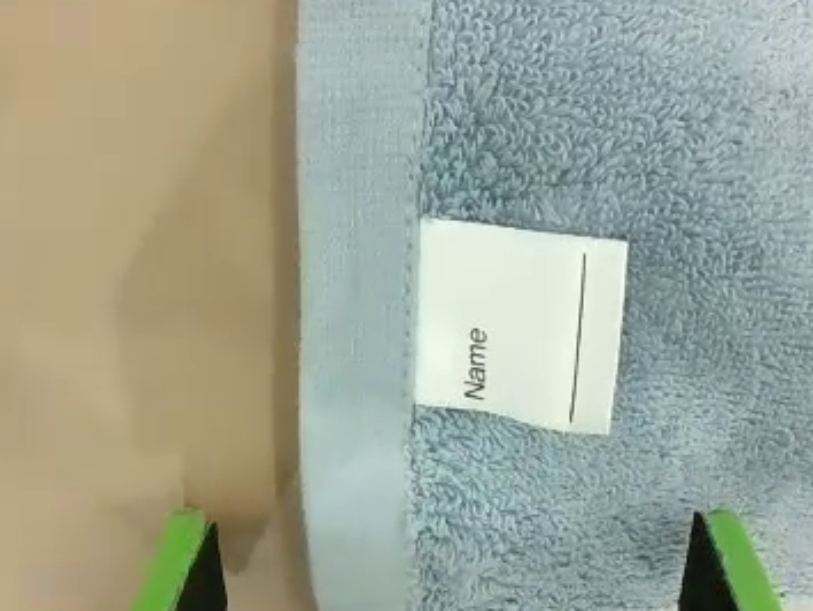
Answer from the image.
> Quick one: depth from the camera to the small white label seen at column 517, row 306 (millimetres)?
around 132 mm
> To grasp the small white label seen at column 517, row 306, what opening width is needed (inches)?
around 1.3 in
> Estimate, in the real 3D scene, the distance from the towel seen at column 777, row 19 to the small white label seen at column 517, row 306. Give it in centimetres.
around 6.2 cm
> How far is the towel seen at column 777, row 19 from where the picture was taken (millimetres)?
around 115 mm
